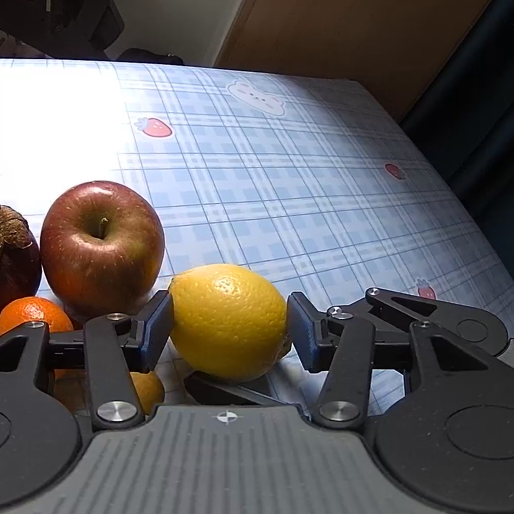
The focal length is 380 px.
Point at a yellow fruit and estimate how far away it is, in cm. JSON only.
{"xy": [228, 332], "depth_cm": 13.5}
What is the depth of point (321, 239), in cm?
27.1
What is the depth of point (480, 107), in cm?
45.3
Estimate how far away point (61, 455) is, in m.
0.047
